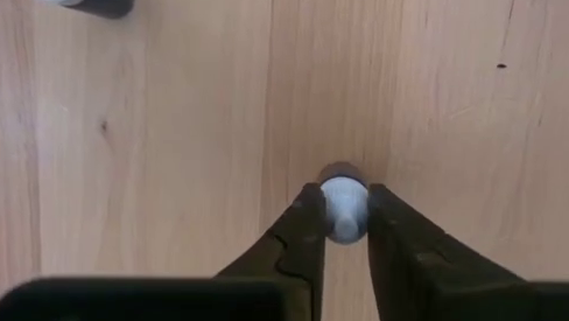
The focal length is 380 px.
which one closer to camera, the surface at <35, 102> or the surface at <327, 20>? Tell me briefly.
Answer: Going with the surface at <327, 20>.
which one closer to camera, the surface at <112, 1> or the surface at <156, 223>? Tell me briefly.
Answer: Going with the surface at <112, 1>.
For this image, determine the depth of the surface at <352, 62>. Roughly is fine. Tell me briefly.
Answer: Roughly 138 millimetres from the viewpoint.
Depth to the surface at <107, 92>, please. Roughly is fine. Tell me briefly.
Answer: Looks like 152 millimetres.
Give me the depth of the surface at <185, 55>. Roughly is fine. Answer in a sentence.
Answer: It's about 146 millimetres away.
